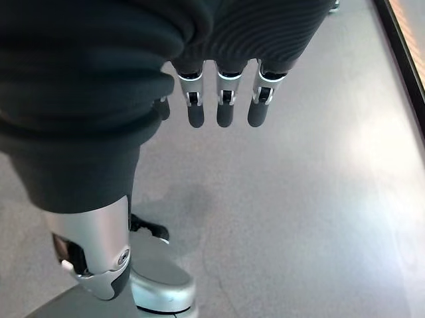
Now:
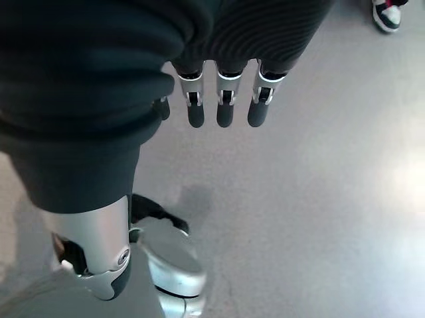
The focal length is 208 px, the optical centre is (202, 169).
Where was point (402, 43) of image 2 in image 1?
[344, 21]
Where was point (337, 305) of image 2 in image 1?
[319, 274]
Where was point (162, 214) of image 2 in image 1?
[138, 225]
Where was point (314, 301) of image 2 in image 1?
[298, 275]
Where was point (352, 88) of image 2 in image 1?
[304, 69]
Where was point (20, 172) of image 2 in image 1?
on the gripper
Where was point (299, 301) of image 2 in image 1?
[284, 278]
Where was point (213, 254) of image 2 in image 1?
[198, 252]
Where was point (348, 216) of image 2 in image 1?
[316, 191]
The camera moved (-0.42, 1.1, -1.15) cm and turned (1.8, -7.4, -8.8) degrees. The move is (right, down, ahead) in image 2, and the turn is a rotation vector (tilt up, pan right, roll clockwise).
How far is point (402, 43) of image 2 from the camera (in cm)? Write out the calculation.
In image 1: (344, 21)
Lens distortion: small
With the camera's turn undone = (344, 21) rotated by (-1.8, 7.4, 8.8) degrees = (407, 42)
Shift in x = 407 − 402 = 5 px, too small to triangulate
Depth by eye ≈ 77.3 cm
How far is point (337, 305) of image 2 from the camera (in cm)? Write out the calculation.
In image 1: (319, 274)
Lens distortion: small
With the camera's turn undone = (319, 274) rotated by (-1.8, 7.4, 8.8) degrees = (339, 312)
Shift in y = 312 − 305 = 7 px, too small to triangulate
Depth by eye ≈ 59.9 cm
